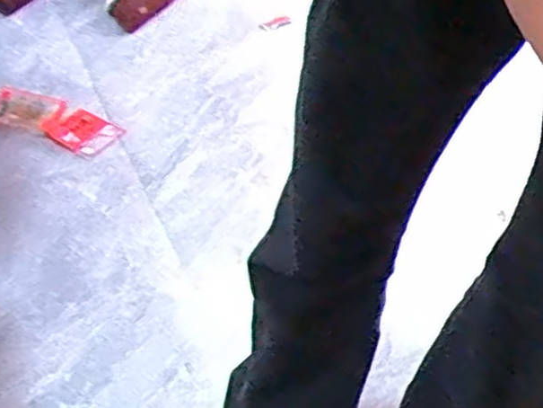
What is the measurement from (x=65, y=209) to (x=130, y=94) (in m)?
0.32

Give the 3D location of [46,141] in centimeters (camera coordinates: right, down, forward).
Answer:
(-42.2, -11.7, 129.7)

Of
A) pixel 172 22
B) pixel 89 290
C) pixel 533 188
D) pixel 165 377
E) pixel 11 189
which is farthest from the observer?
pixel 172 22

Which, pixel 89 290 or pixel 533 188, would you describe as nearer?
pixel 533 188

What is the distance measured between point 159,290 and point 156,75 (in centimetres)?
53.4

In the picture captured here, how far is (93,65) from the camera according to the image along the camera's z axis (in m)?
1.44

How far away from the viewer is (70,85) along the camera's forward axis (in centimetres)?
138.2

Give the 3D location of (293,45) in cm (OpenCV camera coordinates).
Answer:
(5.0, -35.2, 152.6)

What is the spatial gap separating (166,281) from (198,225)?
0.416ft

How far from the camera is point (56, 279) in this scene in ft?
3.64

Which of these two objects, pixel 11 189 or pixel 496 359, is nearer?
pixel 496 359

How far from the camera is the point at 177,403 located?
0.97 meters

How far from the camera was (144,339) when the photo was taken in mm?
1027

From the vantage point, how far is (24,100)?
1.36 m

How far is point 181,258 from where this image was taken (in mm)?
1128

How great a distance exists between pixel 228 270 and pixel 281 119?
0.37 m

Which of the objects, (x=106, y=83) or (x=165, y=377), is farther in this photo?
(x=106, y=83)

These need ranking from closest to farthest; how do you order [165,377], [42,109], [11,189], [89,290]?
[165,377], [89,290], [11,189], [42,109]

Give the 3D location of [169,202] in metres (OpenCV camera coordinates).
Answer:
(-0.182, -0.002, 1.227)

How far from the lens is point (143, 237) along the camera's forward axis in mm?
1177

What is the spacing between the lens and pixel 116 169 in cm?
126.6

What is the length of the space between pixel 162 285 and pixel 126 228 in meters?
0.15

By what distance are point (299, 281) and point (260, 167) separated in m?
0.63
